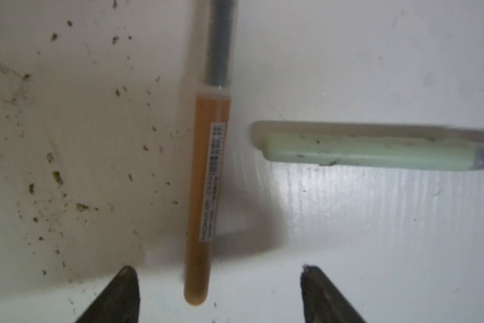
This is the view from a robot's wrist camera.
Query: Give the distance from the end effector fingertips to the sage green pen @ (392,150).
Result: approximately 7.8 cm
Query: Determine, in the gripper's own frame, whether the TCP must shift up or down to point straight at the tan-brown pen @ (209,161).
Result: up
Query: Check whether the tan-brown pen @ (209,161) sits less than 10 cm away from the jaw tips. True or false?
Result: true
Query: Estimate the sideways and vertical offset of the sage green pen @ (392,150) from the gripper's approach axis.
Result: 6.3 cm right, 4.1 cm up
